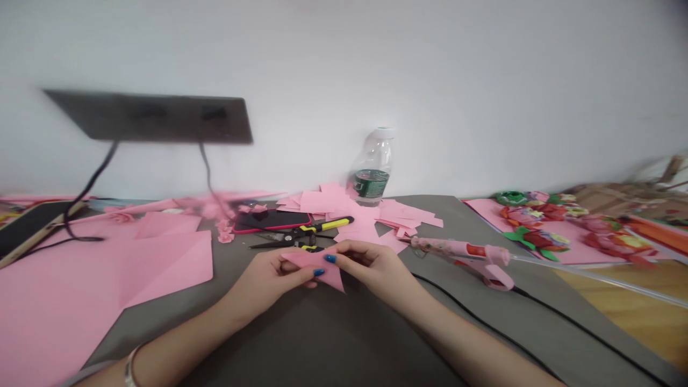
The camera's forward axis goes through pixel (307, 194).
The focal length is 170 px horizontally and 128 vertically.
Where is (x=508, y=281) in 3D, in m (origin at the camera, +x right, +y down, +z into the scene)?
(0.270, 0.155, 0.225)

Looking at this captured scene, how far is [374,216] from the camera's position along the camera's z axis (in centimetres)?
34.3

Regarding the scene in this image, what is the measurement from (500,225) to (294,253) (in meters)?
0.461

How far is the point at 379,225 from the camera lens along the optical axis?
0.334 m

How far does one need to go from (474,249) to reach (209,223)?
420mm

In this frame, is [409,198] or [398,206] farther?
[409,198]

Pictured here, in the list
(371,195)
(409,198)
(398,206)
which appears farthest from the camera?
(409,198)

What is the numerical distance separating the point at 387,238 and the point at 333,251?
14.7 centimetres

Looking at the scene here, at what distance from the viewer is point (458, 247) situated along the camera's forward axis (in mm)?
225

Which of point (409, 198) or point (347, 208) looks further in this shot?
point (409, 198)

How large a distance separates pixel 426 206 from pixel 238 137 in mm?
445

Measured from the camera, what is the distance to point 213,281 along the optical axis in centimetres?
23.8

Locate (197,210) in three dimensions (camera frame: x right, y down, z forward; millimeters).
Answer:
(-224, 44, 341)

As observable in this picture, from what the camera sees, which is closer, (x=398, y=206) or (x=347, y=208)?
(x=347, y=208)

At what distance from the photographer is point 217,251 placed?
0.275 metres

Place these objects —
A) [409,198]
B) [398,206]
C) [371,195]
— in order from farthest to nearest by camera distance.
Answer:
[409,198]
[398,206]
[371,195]

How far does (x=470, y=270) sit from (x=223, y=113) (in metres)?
0.484

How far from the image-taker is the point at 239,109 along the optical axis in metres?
0.240

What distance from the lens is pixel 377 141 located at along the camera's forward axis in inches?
10.74

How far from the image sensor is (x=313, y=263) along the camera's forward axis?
0.697 feet

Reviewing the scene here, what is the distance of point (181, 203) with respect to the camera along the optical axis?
346mm

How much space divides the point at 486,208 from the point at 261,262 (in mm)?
538

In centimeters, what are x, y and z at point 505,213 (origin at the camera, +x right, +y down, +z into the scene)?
(44.3, 5.8, 37.6)
